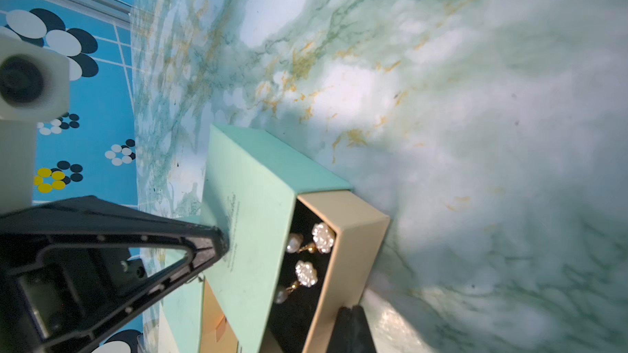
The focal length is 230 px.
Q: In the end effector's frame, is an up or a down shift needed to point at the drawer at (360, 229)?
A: up
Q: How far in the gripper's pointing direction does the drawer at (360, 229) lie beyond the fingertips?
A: about 0.3 in
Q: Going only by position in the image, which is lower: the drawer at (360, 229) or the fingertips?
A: the fingertips
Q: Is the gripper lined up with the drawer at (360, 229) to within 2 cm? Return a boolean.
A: false
